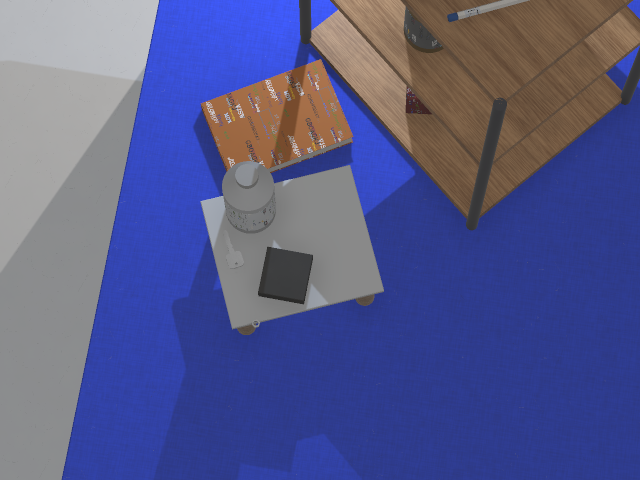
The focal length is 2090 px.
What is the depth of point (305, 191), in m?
2.88
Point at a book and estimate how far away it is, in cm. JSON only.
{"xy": [279, 119], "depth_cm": 296.9}
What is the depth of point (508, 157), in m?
2.96
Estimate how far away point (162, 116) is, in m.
3.00
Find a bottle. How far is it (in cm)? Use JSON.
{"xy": [249, 197], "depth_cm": 274.4}
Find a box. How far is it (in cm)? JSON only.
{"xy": [285, 275], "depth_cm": 282.6}
